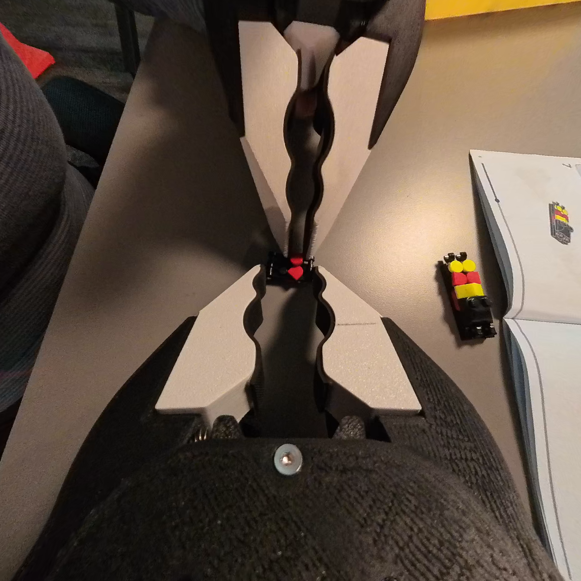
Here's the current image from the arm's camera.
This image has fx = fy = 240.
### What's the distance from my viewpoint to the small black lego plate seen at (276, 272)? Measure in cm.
14.8 cm

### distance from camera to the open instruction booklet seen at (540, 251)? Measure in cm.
15.4 cm

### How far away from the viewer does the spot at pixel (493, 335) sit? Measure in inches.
5.5 in

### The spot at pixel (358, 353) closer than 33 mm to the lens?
no

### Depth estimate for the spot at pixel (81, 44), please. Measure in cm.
120.4 cm

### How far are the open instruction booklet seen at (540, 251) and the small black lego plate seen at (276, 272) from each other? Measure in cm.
16.7 cm

